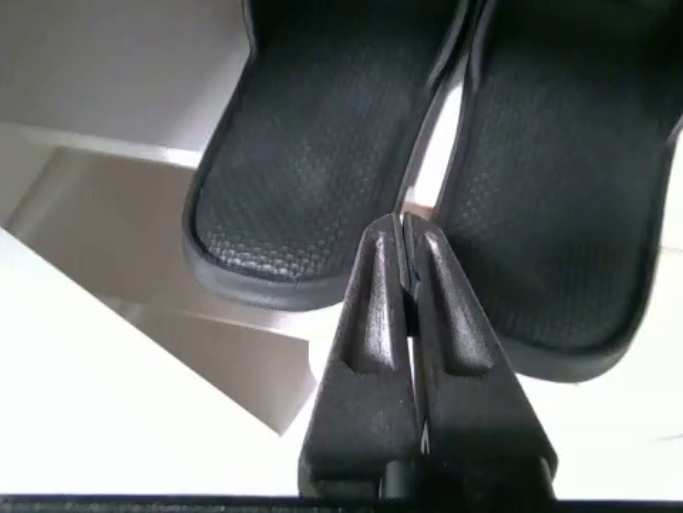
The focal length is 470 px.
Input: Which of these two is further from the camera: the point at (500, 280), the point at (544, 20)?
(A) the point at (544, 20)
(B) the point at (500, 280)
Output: A
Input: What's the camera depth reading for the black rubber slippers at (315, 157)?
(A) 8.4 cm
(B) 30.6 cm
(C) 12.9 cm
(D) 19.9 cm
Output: D
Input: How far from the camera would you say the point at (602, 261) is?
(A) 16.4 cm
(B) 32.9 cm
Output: A
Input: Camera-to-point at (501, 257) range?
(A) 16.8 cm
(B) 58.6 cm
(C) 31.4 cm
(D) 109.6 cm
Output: A
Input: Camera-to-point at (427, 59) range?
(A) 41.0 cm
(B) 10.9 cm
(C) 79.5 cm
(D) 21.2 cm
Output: D
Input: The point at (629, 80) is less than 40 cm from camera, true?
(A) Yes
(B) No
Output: A
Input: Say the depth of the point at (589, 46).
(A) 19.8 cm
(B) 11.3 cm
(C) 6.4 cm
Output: A
